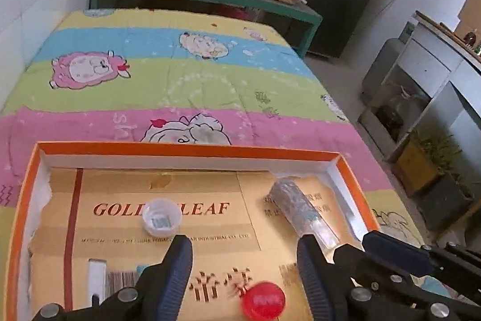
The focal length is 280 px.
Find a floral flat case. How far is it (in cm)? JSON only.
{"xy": [301, 209], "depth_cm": 23.4}
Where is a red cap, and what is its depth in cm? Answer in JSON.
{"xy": [262, 300], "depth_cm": 17.6}
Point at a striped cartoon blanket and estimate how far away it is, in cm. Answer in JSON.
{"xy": [169, 81], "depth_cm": 34.4}
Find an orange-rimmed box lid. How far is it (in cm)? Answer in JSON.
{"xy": [186, 149], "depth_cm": 23.2}
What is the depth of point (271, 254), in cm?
21.7
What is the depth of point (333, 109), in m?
0.431
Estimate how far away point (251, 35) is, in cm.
55.1
